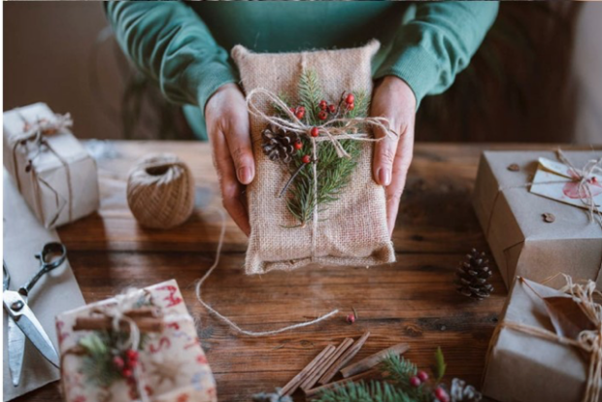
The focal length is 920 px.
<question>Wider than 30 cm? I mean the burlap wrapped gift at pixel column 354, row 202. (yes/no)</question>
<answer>no</answer>
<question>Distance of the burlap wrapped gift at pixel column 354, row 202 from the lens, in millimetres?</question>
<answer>Around 1050 mm.</answer>
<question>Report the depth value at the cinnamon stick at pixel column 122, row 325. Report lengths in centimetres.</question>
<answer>I'd estimate 90.3 cm.</answer>
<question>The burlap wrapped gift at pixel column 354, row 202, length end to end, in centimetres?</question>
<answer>It comes to about 24.2 cm.</answer>
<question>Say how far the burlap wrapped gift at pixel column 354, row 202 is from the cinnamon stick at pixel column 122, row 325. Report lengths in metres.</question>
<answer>0.305 m or so.</answer>
